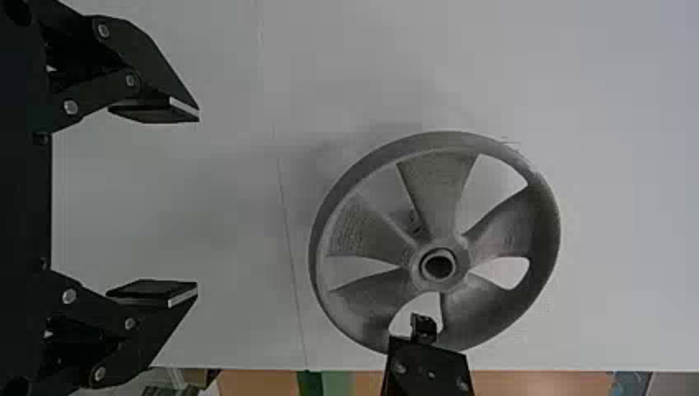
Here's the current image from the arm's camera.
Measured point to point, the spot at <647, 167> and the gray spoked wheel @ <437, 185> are 30.3 cm apart.
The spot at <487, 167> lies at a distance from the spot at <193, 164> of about 39.2 cm.
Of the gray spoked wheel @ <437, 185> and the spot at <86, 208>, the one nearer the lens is the gray spoked wheel @ <437, 185>.
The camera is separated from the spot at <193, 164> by 48.5 cm.
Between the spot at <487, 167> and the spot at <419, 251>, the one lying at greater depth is the spot at <487, 167>.
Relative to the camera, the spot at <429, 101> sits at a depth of 42.8 cm.
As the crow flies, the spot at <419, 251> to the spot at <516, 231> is 12.5 cm.
